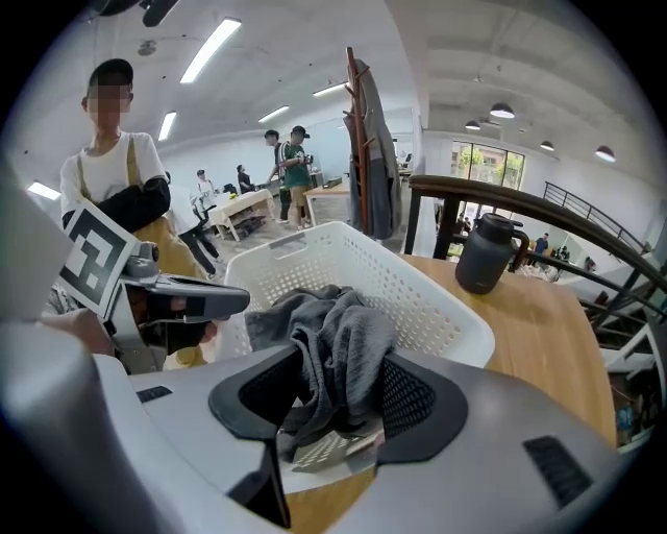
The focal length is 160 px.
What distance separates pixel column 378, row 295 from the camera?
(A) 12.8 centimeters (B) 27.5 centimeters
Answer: B
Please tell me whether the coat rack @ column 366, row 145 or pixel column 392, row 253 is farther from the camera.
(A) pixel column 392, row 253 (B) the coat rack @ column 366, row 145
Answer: B
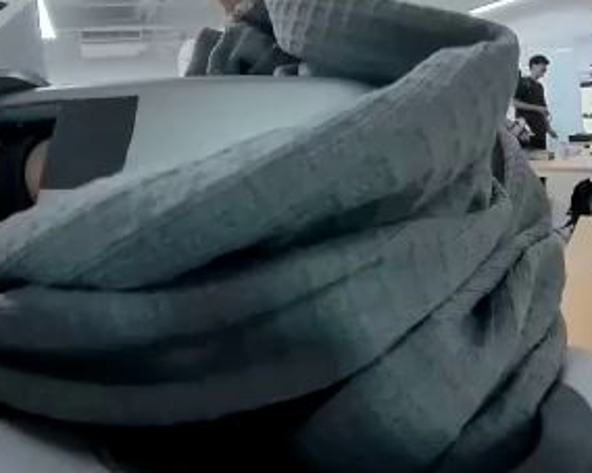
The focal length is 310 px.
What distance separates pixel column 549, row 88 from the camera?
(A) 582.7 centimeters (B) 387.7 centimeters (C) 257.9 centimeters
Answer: B
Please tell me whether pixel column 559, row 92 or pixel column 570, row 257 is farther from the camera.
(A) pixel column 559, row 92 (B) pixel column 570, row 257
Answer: A
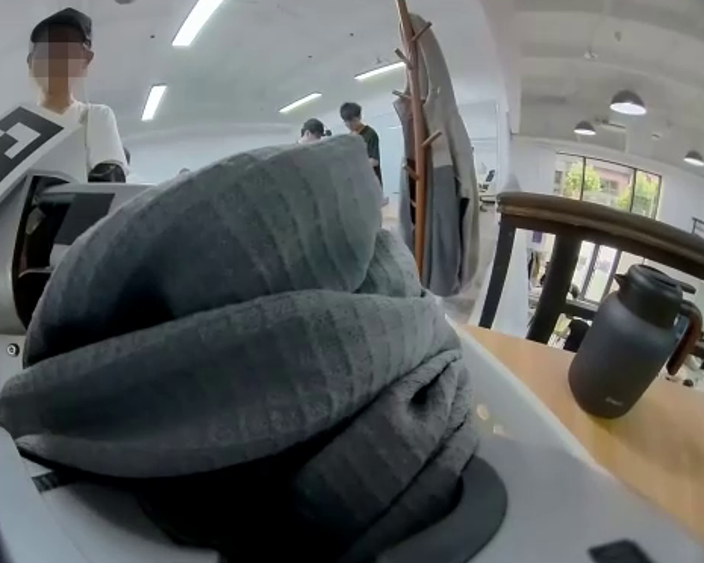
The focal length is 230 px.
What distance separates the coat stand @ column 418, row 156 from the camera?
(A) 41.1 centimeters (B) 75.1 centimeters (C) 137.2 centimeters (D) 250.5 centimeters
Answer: B
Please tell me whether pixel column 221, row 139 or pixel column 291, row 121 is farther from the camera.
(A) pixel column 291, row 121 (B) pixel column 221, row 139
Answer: A
